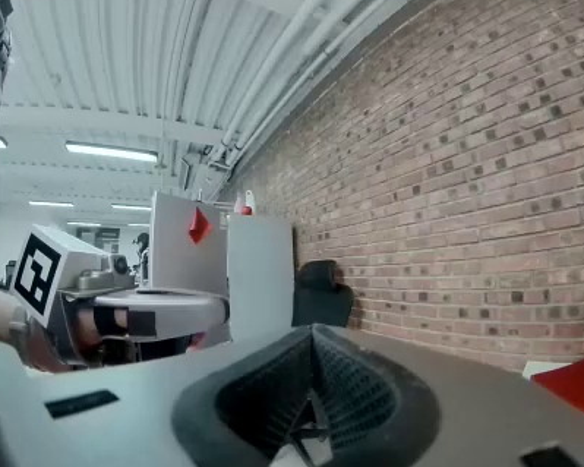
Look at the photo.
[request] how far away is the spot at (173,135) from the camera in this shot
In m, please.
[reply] 2.5 m
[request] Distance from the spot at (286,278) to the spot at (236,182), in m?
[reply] 2.2 m
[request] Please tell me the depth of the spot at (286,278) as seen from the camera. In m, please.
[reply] 1.6 m
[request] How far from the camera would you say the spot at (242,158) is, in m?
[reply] 3.1 m
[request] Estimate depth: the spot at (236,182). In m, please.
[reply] 3.3 m
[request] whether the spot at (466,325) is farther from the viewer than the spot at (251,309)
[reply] No
